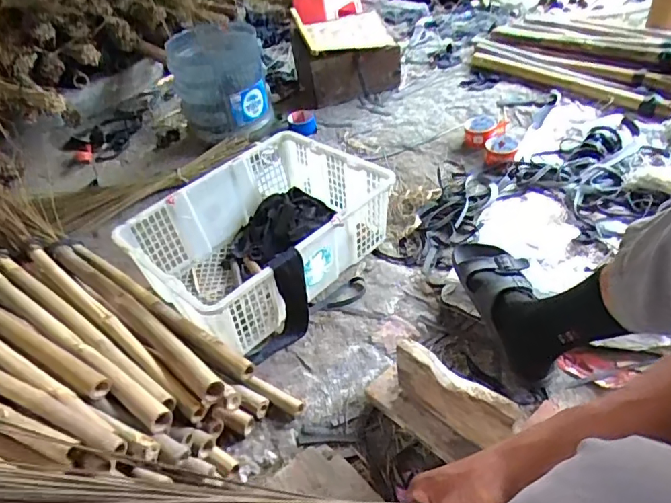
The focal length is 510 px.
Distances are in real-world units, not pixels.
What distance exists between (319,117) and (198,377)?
39.87 inches

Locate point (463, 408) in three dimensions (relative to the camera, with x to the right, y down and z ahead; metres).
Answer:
(0.173, 0.212, 0.694)

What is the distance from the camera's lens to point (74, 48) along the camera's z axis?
4.482ft

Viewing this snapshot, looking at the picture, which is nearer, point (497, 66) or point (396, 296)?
point (396, 296)

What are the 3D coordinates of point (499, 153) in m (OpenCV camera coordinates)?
(0.409, -0.243, 1.278)

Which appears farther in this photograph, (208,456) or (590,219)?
(590,219)

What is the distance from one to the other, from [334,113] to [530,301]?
0.993 meters

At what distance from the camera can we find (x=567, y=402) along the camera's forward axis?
78.6cm

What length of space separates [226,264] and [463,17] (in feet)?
5.807

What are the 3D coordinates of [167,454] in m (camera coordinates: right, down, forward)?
(-0.209, 0.252, 0.640)

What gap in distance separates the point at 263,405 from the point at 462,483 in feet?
1.426

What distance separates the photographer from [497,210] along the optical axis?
3.724ft

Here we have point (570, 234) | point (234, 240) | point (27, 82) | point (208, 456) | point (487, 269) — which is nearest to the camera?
point (208, 456)

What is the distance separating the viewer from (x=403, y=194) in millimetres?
1217

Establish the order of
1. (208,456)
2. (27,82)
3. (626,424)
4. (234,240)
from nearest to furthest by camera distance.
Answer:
(626,424), (208,456), (234,240), (27,82)

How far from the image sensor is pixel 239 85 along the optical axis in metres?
1.332

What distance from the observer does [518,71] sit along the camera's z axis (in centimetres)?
163.7

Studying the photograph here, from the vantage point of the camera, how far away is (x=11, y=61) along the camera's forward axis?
1304 millimetres

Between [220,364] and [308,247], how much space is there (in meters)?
0.245

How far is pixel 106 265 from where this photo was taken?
1016mm

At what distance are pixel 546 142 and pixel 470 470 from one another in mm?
1066

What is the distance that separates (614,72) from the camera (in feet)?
4.671

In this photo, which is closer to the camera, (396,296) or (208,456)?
(208,456)
